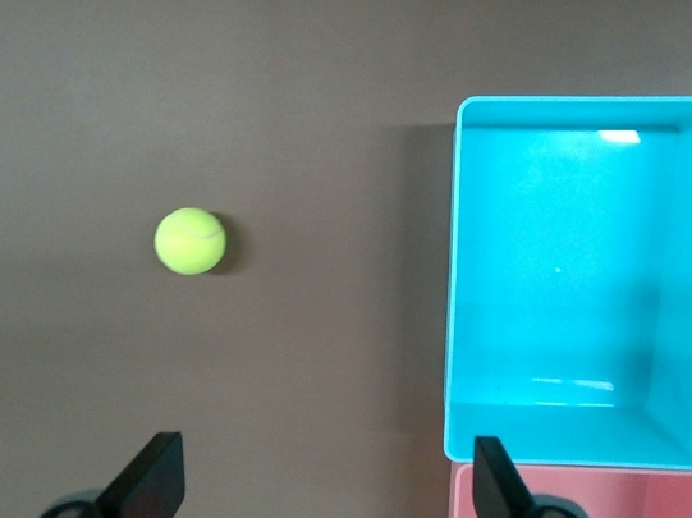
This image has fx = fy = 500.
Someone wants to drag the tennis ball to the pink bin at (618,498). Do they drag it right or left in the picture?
right

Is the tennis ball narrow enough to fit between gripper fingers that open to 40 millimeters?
no

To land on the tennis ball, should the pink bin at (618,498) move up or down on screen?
up

